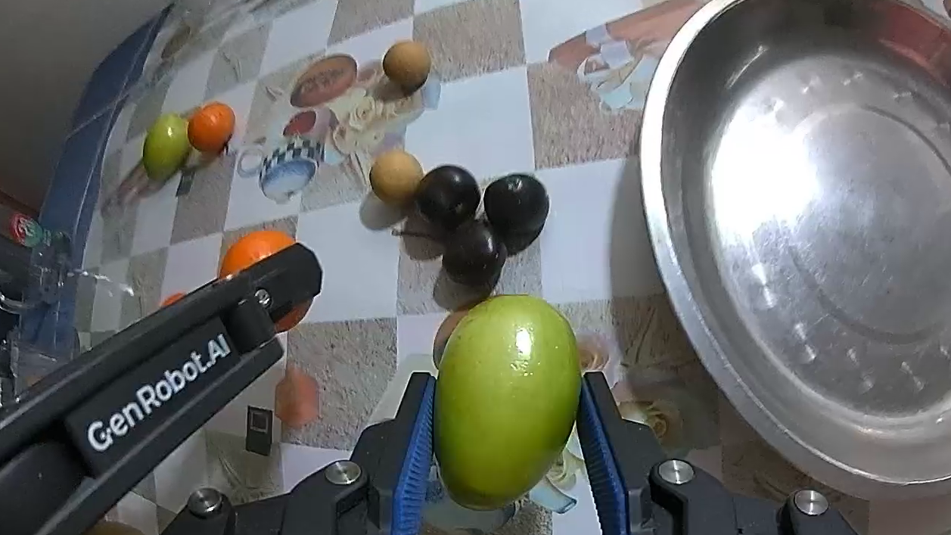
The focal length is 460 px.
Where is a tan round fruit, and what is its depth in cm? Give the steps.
Location: (396, 176)
Edge pixels: (380, 199), (407, 152)
Apparent size = sqrt((407 - 380)**2 + (199 - 152)**2) = 54 px
Real size ~ 2.5 cm
Depth = focal length * real size / apparent size = 460 * 2.5 / 54 = 21.3 cm
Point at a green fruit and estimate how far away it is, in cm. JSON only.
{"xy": [509, 402], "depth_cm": 10.2}
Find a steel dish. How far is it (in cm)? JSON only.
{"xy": [857, 231], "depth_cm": 15.5}
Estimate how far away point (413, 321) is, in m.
0.201
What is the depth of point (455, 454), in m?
0.104
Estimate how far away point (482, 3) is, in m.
0.242
